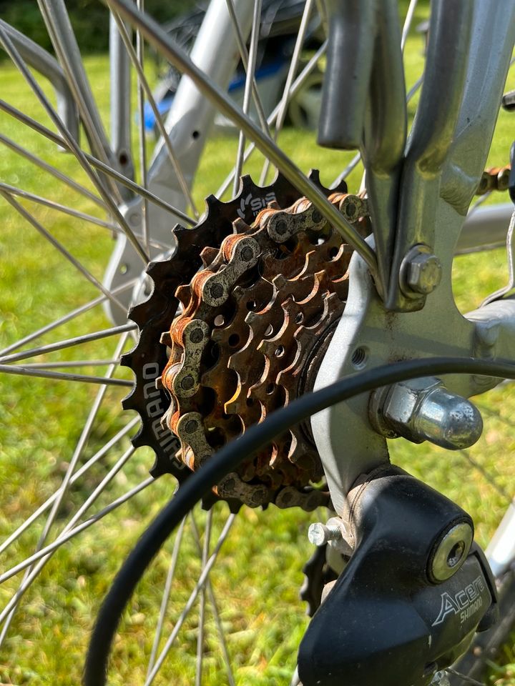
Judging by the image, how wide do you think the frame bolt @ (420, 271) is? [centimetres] 1.0 centimeters
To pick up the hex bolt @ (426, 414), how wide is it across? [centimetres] 1.6 centimeters
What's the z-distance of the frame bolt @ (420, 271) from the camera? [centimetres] 26.9 centimeters
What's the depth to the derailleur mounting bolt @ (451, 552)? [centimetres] 29.0 centimeters
